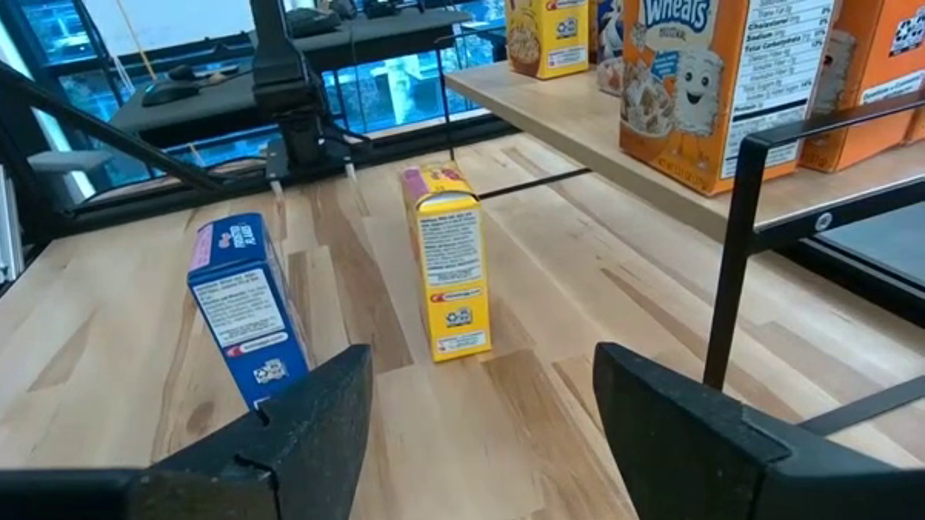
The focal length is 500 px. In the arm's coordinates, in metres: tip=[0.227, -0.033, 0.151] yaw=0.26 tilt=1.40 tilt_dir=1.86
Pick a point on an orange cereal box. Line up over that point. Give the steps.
Orange cereal box: pixel (721, 56)
Where the gripper would land: below the image
Error right in the image ≈ 0.096 m
Error up in the image ≈ 0.111 m
Image right, in the arm's axes = (cos(yaw), sin(yaw)) = (cos(0.26), sin(0.26)) = (0.966, 0.257)
Image up, in the arm's axes = (-sin(yaw), cos(yaw)) = (-0.257, 0.966)
Move = error right · image right + error up · image up = 0.096 · (0.966, 0.257) + 0.111 · (-0.257, 0.966) = (0.064, 0.132) m
Goal = tip + move = (0.227, -0.033) + (0.064, 0.132) = (0.291, 0.099) m
Distance to move = √(0.064² + 0.132²) = 0.147 m
Already lined up (within 0.02 m)? 0.147 ≥ 0.02, so no
